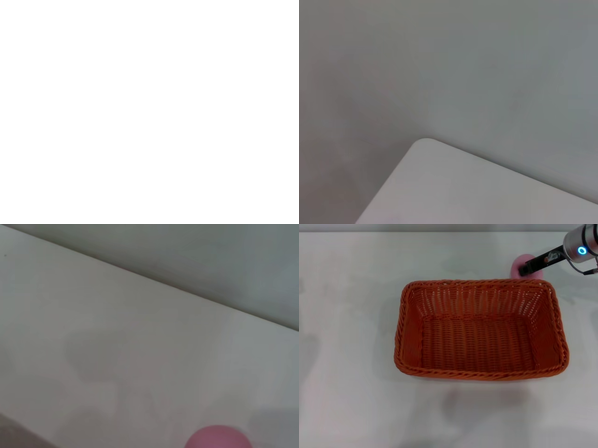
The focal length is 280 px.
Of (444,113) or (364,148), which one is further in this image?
(364,148)

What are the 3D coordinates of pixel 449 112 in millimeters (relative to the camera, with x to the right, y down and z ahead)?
(7, -2, 451)

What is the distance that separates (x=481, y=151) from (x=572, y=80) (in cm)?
19.7

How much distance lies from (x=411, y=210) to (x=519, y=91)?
0.22m

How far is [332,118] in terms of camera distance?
56.2cm

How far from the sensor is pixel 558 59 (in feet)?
1.10

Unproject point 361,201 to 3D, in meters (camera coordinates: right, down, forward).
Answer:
(-0.209, 0.221, 0.718)

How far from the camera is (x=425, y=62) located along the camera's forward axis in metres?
0.41

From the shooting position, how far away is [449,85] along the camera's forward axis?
41.7 cm

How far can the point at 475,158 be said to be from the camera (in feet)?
1.58

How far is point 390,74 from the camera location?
1.455ft

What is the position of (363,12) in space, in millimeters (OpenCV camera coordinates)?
(-111, -137, 391)

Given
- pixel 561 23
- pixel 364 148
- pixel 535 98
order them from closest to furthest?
pixel 561 23 < pixel 535 98 < pixel 364 148

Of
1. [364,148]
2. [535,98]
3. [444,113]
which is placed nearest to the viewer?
[535,98]

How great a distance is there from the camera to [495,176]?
1.501ft

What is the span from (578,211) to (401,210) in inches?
10.21

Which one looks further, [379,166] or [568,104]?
[379,166]

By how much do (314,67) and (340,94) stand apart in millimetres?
60

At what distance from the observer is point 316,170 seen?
693 mm

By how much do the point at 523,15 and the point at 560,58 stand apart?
66 mm

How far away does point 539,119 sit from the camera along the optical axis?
0.40m

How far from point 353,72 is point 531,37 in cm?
28.6

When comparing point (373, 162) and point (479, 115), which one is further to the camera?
point (373, 162)
